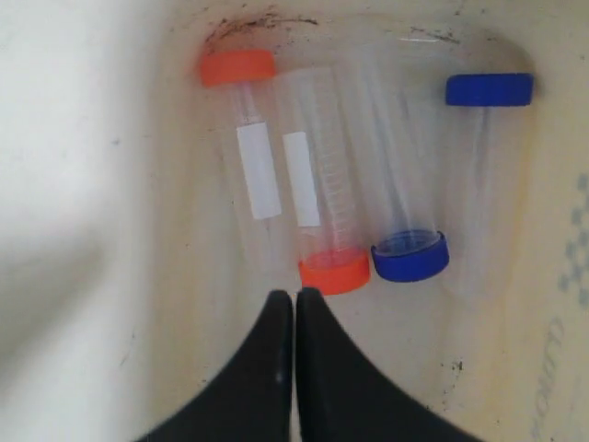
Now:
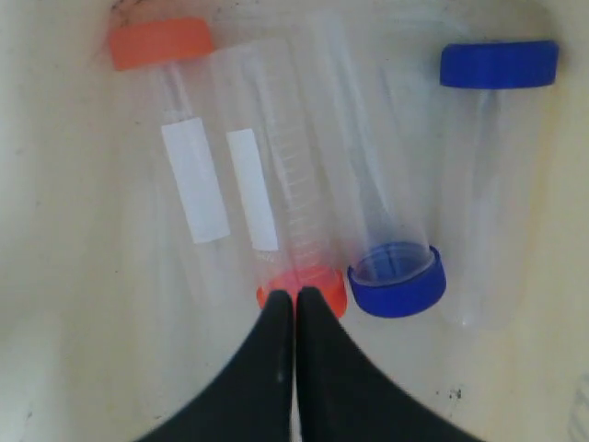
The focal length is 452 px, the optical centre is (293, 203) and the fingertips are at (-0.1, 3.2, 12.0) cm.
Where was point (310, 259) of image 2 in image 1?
[342, 236]
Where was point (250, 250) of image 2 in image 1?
[296, 228]
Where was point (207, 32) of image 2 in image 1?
[271, 61]
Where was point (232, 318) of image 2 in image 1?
[276, 284]
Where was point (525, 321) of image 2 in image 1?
[513, 293]
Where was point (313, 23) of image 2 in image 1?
[351, 57]
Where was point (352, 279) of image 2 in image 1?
[374, 253]
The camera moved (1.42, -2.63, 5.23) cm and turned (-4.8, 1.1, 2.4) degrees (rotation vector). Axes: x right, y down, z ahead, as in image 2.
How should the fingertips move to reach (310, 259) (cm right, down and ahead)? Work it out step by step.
Same point in image 1: (342, 236)
Lens distortion: small
Without the rotation = (342, 236) rotated by (4.8, -1.1, -2.4) degrees = (334, 196)
Shift in y = 196 - 259 = -63 px
Pixels from centre = 196 - 203 = -7 px
Depth = (focal length * move down - pixels from centre * move ahead) / shift = (452 * (-2.63) - (-7) * 5.23) / (-63) = (-1188.76 - (-36.61)) / (-63) = -1152.15 / (-63) = 18.3 cm
Right of the camera = (x - centre x) * depth / focal length = (310 - 293) * 18.3 / 452 = 0.7 cm
Down from the camera = (y - centre y) * depth / focal length = (259 - 203) * 18.3 / 452 = 2.3 cm
Offset = (right, down, depth) - fingertips = (0.7, 2.3, 18.3) - (-0.1, 3.2, 12.0) = (0.8, -0.9, 6.3) cm
Would closing now pinch that exact spot? no
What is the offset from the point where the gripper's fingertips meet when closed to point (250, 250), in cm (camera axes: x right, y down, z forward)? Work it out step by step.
Same point in image 1: (296, 228)
Lens distortion: small
Without the rotation = (296, 228) rotated by (4.8, -1.1, -2.4) degrees = (288, 190)
Shift in y = 190 - 250 = -60 px
Pixels from centre = 190 - 203 = -13 px
Depth = (focal length * move down - pixels from centre * move ahead) / shift = (452 * (-2.63) - (-13) * 5.23) / (-60) = (-1188.76 - (-67.99)) / (-60) = -1120.77 / (-60) = 18.7 cm
Right of the camera = (x - centre x) * depth / focal length = (250 - 293) * 18.7 / 452 = -1.8 cm
Down from the camera = (y - centre y) * depth / focal length = (250 - 203) * 18.7 / 452 = 1.9 cm
Offset = (right, down, depth) - fingertips = (-1.8, 1.9, 18.7) - (-0.1, 3.2, 12.0) = (-1.7, -1.3, 6.7) cm
Would closing now pinch that exact spot? no
